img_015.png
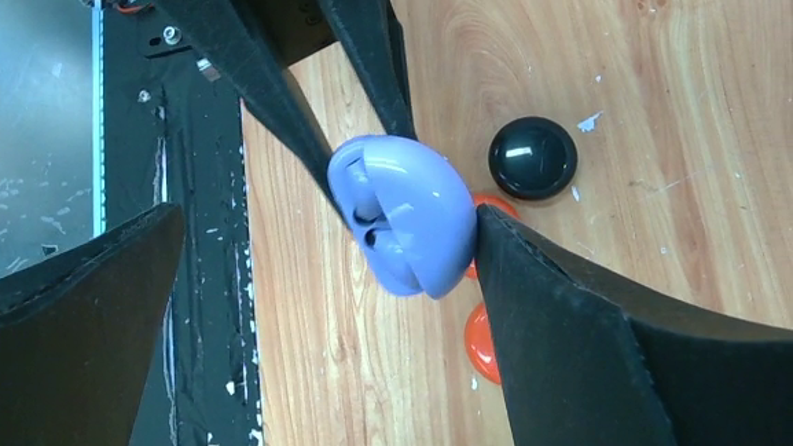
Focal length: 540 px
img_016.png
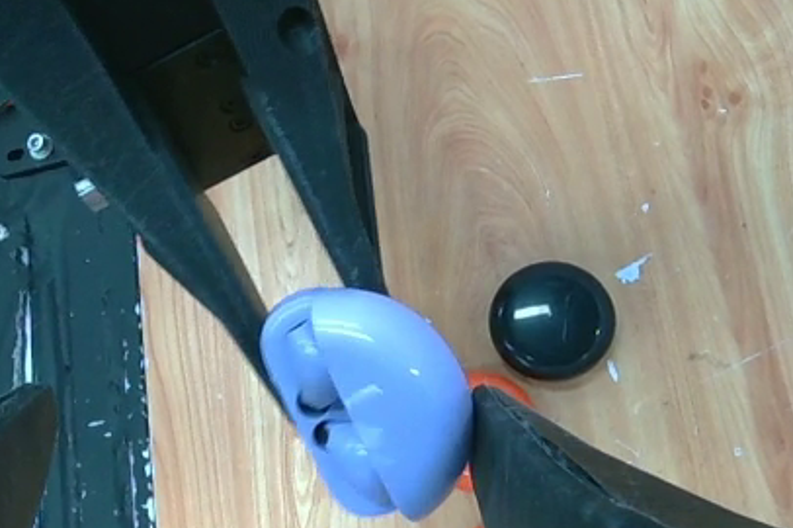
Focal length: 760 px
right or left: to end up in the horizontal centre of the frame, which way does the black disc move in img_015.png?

left

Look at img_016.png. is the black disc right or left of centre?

right

